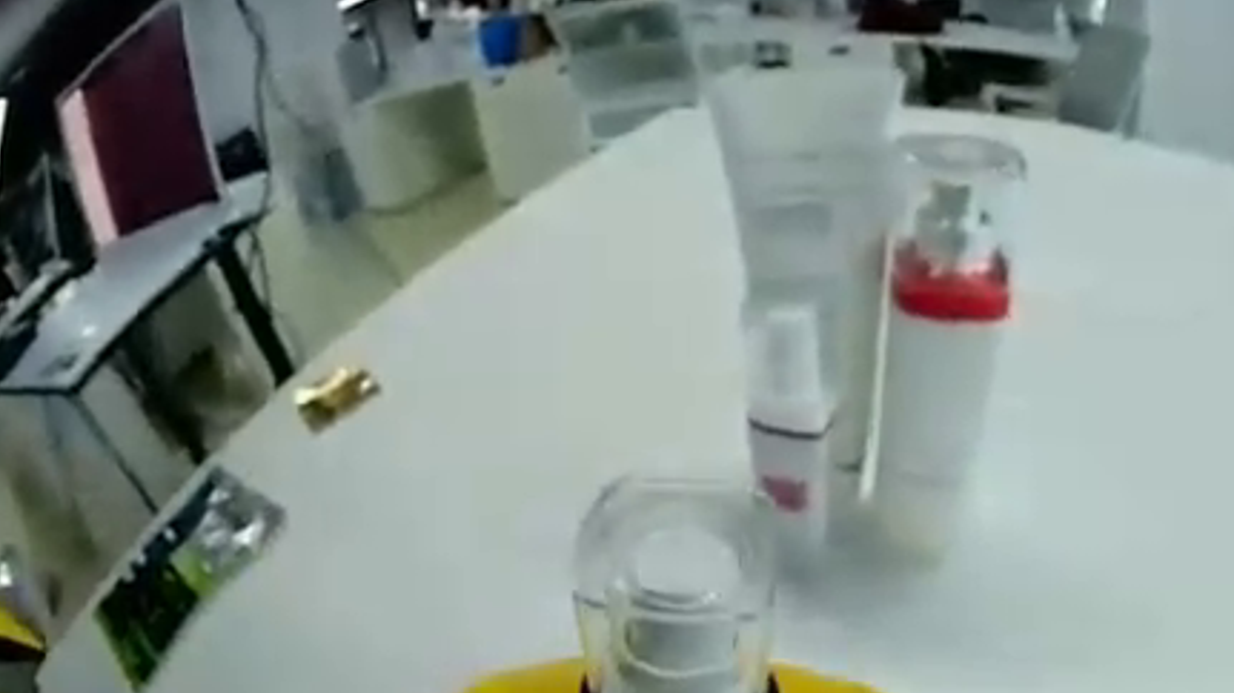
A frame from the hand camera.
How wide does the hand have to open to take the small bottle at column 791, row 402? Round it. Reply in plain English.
The physical width of the small bottle at column 791, row 402 comes out to 1 in.
